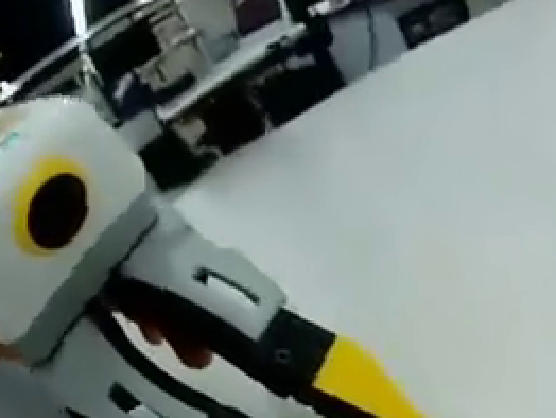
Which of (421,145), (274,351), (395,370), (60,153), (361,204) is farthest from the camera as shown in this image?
(421,145)

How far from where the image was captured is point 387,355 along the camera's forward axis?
211 mm

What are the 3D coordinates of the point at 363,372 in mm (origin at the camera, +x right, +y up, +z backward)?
(26, -51, -133)

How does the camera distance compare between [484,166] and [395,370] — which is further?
[484,166]

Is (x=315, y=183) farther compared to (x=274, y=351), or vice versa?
(x=315, y=183)

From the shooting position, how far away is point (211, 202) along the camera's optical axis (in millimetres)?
601

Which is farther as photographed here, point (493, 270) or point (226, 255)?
point (493, 270)

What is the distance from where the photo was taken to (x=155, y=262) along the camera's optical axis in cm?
15.3

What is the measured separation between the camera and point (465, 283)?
0.731 feet

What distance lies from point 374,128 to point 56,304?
0.448 m

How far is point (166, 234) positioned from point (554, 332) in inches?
6.55

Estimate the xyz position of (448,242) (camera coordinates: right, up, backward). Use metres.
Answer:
(0.104, -0.021, -0.259)

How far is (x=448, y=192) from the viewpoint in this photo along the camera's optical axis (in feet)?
1.013

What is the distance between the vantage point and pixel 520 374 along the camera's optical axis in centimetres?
15.8

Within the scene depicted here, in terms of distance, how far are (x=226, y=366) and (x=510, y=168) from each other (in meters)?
0.240

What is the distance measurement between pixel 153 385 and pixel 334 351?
5.9 centimetres

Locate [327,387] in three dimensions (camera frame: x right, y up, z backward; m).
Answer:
(0.014, -0.055, -0.130)

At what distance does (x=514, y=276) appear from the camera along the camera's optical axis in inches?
8.10

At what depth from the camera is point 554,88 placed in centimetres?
36.8

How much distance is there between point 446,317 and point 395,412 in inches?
3.86

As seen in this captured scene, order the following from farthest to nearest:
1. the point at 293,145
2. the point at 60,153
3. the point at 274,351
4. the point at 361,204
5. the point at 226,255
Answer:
the point at 293,145, the point at 361,204, the point at 226,255, the point at 274,351, the point at 60,153

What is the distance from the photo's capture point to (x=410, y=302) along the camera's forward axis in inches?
9.22

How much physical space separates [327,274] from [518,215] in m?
0.132
